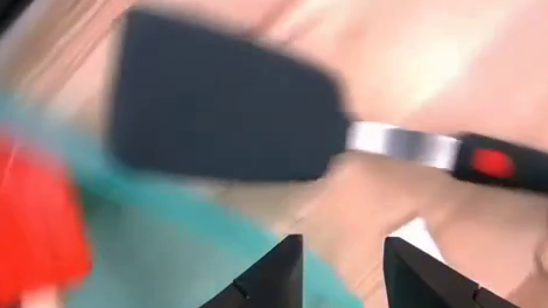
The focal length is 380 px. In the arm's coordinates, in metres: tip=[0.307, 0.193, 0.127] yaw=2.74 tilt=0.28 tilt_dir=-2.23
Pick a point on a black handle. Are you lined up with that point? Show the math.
Black handle: at (496, 162)
Where the gripper would land: (314, 213)
Gap right in the picture ~ 0.091 m
Gap up in the picture ~ 0.029 m
Picture right, in the arm's axes = (cos(yaw), sin(yaw)) = (cos(2.74), sin(2.74)) = (-0.920, 0.391)
Picture up, in the arm's axes = (-sin(yaw), cos(yaw)) = (-0.391, -0.920)
Move = gap right * picture right + gap up * picture up = 0.091 * (-0.920, 0.391) + 0.029 * (-0.391, -0.920) = (-0.095, 0.009) m
Target = tip + move = (0.307, 0.193) + (-0.095, 0.009) = (0.212, 0.202) m
Distance to move = sqrt((-0.095)**2 + 0.009**2) = 0.095 m
Lined up (within 0.02 m)? 0.095 >= 0.02, so no
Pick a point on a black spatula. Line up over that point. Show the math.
Black spatula: at (229, 114)
Where the gripper would land: (314, 213)
Gap right in the picture ~ -0.043 m
Gap up in the picture ~ 0.051 m
Picture right, in the arm's axes = (cos(yaw), sin(yaw)) = (cos(2.74), sin(2.74)) = (-0.920, 0.391)
Picture up, in the arm's axes = (-sin(yaw), cos(yaw)) = (-0.391, -0.920)
Move = gap right * picture right + gap up * picture up = -0.043 * (-0.920, 0.391) + 0.051 * (-0.391, -0.920) = (0.020, -0.064) m
Target = tip + move = (0.307, 0.193) + (0.020, -0.064) = (0.327, 0.129) m
Distance to move = sqrt(0.020**2 + (-0.064)**2) = 0.067 m
Lined up before moving (within 0.02 m)? 0.067 >= 0.02, so no
